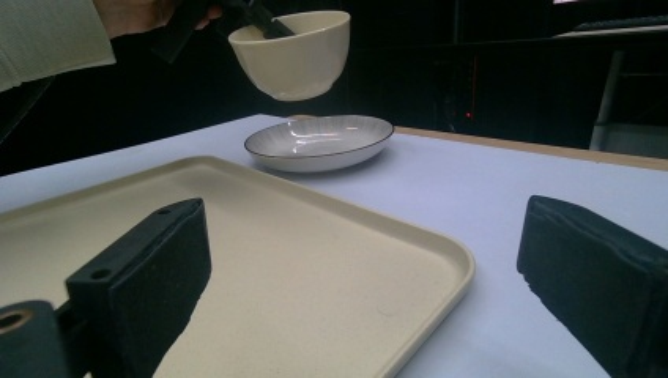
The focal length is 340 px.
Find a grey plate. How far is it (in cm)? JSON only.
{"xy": [319, 142], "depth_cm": 46.4}
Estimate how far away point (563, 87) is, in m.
1.220
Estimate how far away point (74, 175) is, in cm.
44.3
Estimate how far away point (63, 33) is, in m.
0.291
